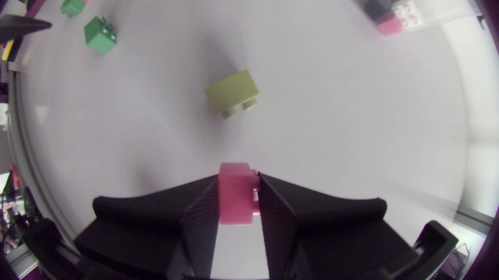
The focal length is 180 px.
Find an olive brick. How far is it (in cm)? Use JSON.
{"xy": [232, 93], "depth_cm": 10.9}
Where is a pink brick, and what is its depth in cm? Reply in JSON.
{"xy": [235, 204], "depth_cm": 9.4}
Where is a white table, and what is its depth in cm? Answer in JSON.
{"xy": [351, 117], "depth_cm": 14.6}
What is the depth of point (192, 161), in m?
0.14
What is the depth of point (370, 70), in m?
0.15
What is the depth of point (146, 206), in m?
0.04
